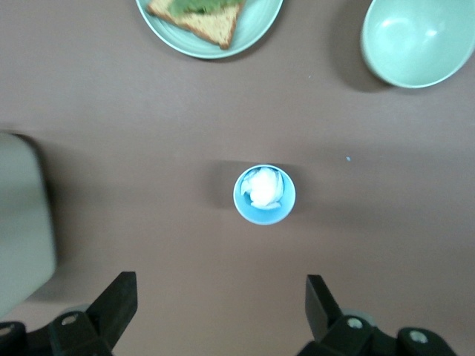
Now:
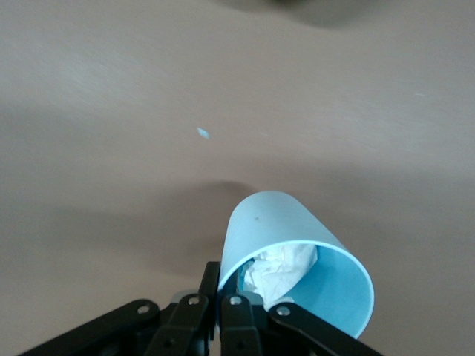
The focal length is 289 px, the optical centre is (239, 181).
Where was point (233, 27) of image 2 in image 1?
[363, 102]
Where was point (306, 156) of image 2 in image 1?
[405, 165]
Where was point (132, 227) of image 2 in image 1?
[310, 212]
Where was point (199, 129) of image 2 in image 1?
[346, 157]
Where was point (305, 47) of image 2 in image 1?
[403, 107]
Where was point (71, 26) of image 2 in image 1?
[280, 111]
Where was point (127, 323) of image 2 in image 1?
on the gripper
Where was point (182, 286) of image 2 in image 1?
[336, 243]
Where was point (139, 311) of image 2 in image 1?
on the gripper
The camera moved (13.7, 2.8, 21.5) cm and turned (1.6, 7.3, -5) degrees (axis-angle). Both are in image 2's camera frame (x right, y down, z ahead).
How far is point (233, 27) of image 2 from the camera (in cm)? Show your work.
In image 1: (363, 102)
Lens distortion: small
Without the rotation = (363, 102) rotated by (-1.6, -7.3, 5) degrees = (326, 123)
Parallax in y = 123 - 27 = 96 px
Pixels from centre = 123 - 181 = -58 px
Depth = (focal length * move down - pixels from centre * move ahead) / parallax = (289 * 2.8 - (-58) * 21.5) / 96 = (809.2 - (-1247)) / 96 = 2056.2 / 96 = 21.4 cm
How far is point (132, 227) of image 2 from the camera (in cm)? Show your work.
In image 1: (310, 212)
Lens distortion: small
Without the rotation = (310, 212) rotated by (-1.6, -7.3, 5) degrees = (269, 224)
Parallax in x = 269 - 132 = 137 px
Pixels from centre = 269 - 239 = 30 px
Depth = (focal length * move right - pixels from centre * move ahead) / parallax = (289 * 13.7 - 30 * 21.5) / 137 = (3959.3 - 645) / 137 = 3314.3 / 137 = 24.2 cm
